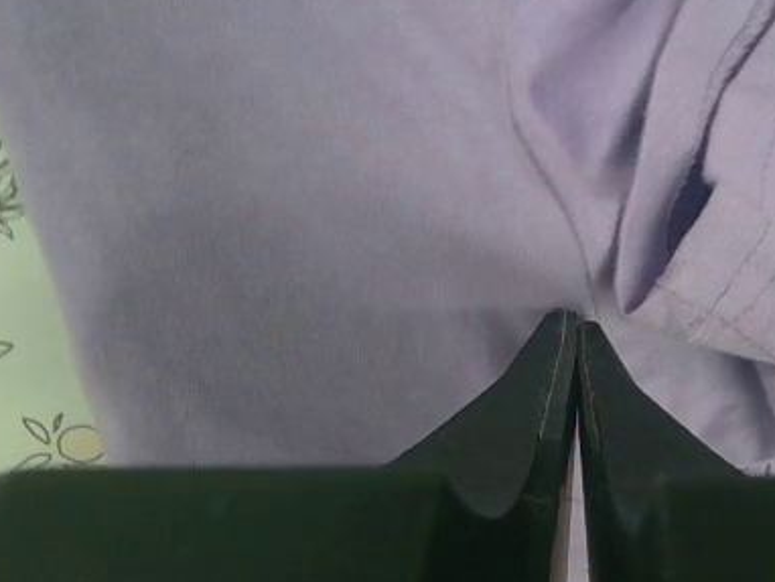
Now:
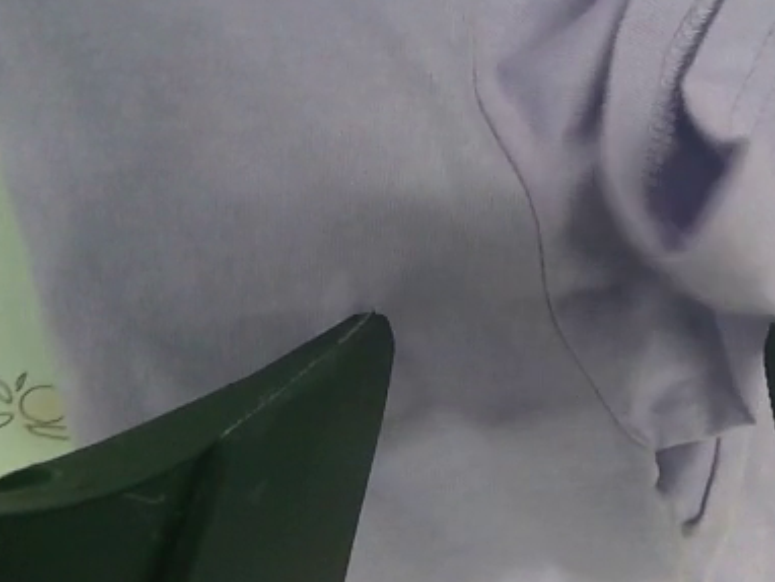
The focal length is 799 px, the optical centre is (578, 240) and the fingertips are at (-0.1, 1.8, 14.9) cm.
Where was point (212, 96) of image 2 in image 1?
[238, 135]
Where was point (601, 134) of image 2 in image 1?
[638, 162]
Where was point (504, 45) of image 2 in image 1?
[536, 64]
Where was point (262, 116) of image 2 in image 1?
[290, 153]
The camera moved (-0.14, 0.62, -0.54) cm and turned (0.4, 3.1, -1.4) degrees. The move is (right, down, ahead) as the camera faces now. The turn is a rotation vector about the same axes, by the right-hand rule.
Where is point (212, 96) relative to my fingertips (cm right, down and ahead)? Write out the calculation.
Same point in image 1: (238, 135)
Lens distortion: small
With the camera's turn undone = (238, 135) rotated by (-0.4, -3.1, 1.4) degrees = (189, 129)
Parallax in y = 129 - 96 = 33 px
Pixels from centre = 129 - 240 = -111 px
Depth = (focal length * move down - pixels from centre * move ahead) / parallax = (799 * 0.62 - (-111) * (-0.54)) / 33 = (495.38 - 59.94) / 33 = 435.44 / 33 = 13.2 cm
Right of the camera = (x - centre x) * depth / focal length = (212 - 578) * 13.2 / 799 = -6.0 cm
Down from the camera = (y - centre y) * depth / focal length = (96 - 240) * 13.2 / 799 = -2.4 cm
Offset = (right, down, depth) - fingertips = (-6.0, -2.4, 13.2) - (-0.1, 1.8, 14.9) = (-5.9, -4.2, -1.7) cm
Between the fingers? no
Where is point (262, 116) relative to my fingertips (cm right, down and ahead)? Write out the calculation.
Same point in image 1: (290, 153)
Lens distortion: small
With the camera's turn undone = (290, 153) rotated by (-0.4, -3.1, 1.4) degrees = (243, 149)
Parallax in y = 149 - 116 = 33 px
Pixels from centre = 149 - 240 = -91 px
Depth = (focal length * move down - pixels from centre * move ahead) / parallax = (799 * 0.62 - (-91) * (-0.54)) / 33 = (495.38 - 49.14) / 33 = 446.24 / 33 = 13.5 cm
Right of the camera = (x - centre x) * depth / focal length = (262 - 578) * 13.5 / 799 = -5.3 cm
Down from the camera = (y - centre y) * depth / focal length = (116 - 240) * 13.5 / 799 = -2.1 cm
Offset = (right, down, depth) - fingertips = (-5.3, -2.1, 13.5) - (-0.1, 1.8, 14.9) = (-5.2, -3.9, -1.4) cm
Between the fingers? no
